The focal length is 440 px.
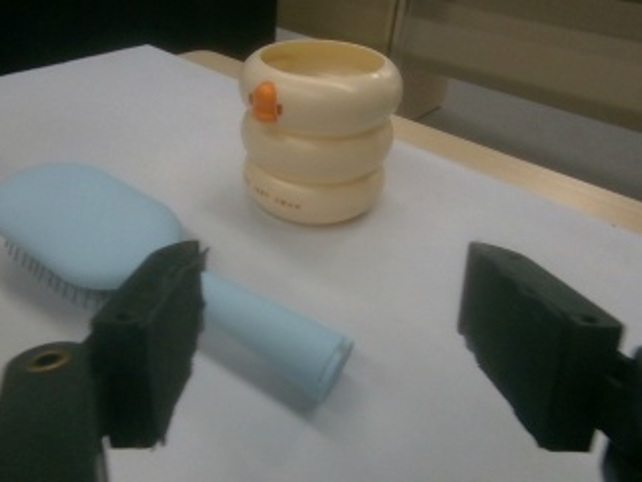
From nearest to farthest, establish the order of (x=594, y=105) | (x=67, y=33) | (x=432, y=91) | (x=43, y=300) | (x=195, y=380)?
(x=195, y=380) < (x=43, y=300) < (x=67, y=33) < (x=594, y=105) < (x=432, y=91)

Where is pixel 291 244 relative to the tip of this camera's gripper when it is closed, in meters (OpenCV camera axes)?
(-0.021, -0.005, 0.171)

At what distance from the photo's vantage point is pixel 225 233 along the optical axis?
0.937 feet

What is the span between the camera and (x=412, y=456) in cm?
18.1

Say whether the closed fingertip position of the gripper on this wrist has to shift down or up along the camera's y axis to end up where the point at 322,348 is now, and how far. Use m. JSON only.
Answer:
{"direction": "down", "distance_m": 0.039}

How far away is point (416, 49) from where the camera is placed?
5.453 feet

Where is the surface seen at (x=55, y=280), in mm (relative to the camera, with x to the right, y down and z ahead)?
(-154, 23, 242)

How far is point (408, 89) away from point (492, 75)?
41.7cm

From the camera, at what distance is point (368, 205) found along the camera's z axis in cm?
30.5

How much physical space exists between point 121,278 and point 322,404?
111mm

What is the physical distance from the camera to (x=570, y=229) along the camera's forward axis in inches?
12.54

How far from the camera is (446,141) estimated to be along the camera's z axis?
46.7cm

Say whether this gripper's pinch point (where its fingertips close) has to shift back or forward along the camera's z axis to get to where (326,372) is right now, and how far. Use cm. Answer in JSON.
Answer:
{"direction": "forward", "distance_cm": 7.2}

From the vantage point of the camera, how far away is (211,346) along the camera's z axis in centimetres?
21.5

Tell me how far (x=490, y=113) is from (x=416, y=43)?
0.705 m

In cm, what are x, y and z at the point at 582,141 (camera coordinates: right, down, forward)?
(114.5, -43.6, 198.3)

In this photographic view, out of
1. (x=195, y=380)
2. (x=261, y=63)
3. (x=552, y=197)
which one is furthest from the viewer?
(x=552, y=197)

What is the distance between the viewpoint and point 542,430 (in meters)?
0.074

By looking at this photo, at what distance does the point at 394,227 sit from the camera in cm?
30.5

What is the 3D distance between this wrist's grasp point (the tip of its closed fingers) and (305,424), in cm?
10.5

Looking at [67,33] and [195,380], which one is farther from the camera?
[67,33]

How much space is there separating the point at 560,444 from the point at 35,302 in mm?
249

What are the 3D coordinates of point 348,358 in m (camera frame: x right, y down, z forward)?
(0.013, 0.057, 0.212)

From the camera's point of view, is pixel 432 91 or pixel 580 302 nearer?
pixel 580 302

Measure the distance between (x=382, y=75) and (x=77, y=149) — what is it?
26.8cm

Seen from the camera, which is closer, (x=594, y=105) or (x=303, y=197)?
(x=303, y=197)

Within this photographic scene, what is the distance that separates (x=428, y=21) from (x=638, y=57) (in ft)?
2.136
